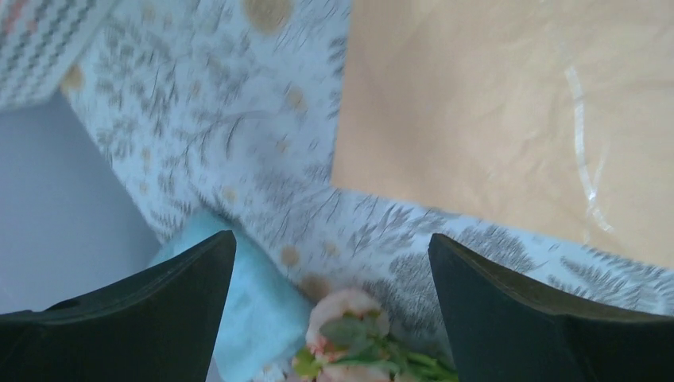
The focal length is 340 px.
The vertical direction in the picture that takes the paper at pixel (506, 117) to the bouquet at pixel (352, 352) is down.
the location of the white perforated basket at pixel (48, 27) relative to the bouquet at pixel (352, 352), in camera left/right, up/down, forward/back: 23 centimeters left, 25 centimeters up and 2 centimeters back
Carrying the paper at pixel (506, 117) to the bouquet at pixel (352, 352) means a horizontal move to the left in the frame.
